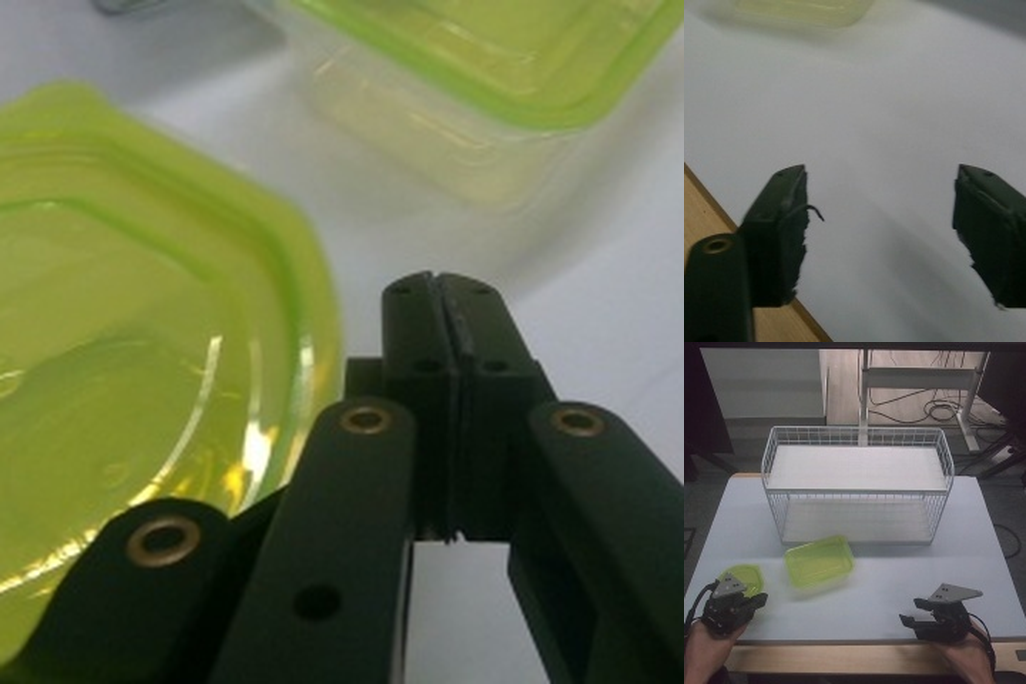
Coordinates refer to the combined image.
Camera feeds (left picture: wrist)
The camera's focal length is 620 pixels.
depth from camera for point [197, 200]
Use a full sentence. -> Point [197, 200] has a depth from the camera of 18.4 cm.
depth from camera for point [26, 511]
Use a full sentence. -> Point [26, 511] has a depth from the camera of 13.9 cm.
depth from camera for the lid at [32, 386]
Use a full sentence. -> The lid at [32, 386] has a depth from the camera of 15.7 cm.
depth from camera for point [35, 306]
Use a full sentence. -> Point [35, 306] has a depth from the camera of 17.0 cm.
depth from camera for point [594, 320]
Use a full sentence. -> Point [594, 320] has a depth from the camera of 17.4 cm.
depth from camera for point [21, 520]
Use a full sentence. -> Point [21, 520] has a depth from the camera of 13.7 cm.
